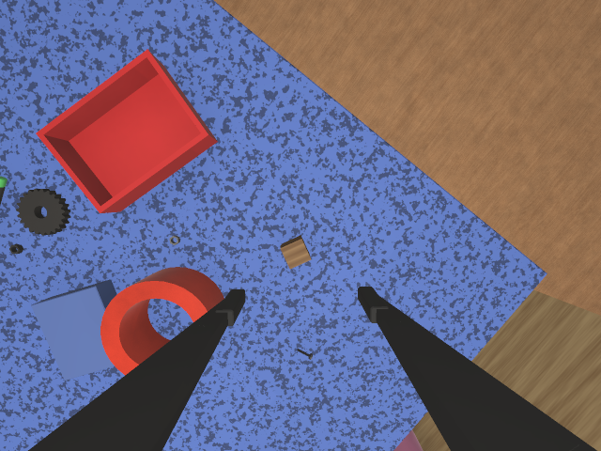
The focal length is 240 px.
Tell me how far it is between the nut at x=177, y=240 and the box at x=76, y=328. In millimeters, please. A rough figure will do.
143
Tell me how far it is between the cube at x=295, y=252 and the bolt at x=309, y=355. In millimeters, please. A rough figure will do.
137
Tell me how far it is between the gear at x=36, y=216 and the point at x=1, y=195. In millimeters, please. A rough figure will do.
43
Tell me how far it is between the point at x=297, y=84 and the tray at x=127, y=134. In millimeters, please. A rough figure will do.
193
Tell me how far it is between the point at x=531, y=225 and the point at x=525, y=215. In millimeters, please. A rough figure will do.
54
